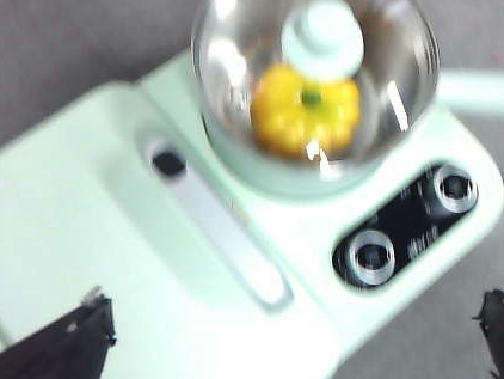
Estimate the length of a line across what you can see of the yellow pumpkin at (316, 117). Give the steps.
Real size: about 6.8 cm
Edges: (252, 103), (355, 127)
Size in pixels = sqrt((355 - 252)^2 + (127 - 103)^2) = 106 px
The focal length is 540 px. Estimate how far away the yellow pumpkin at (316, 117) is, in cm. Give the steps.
Depth = focal length * real size / size in pixels = 540 * 6.8 / 106 = 34.6 cm
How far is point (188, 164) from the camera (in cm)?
33.2
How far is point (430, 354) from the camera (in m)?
0.445
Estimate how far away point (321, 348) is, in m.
0.351
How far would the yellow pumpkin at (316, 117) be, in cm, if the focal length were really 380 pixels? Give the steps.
Depth = focal length * real size / size in pixels = 380 * 6.8 / 106 = 24.4 cm
